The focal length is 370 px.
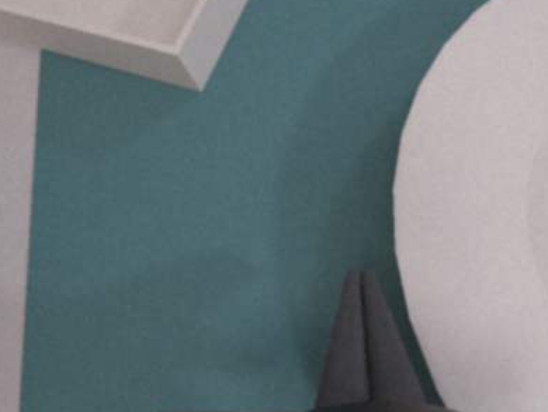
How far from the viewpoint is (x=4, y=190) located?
7.72 inches

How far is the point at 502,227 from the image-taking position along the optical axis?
13.5cm

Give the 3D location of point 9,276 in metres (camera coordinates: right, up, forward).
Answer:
(-0.111, -0.030, 0.182)

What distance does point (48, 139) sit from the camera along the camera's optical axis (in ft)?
0.653

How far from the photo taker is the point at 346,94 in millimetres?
174

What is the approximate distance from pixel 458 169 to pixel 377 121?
46 millimetres

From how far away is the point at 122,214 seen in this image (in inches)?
7.05

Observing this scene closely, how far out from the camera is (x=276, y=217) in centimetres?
16.4

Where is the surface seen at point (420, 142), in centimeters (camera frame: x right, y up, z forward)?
(5.8, 2.5, 13.7)

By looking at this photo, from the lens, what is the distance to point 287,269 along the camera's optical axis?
0.513ft

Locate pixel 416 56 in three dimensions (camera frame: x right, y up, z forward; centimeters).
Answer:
(7.1, 7.4, 17.2)

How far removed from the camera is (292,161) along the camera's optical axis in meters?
0.170

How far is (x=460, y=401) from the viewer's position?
0.360 feet
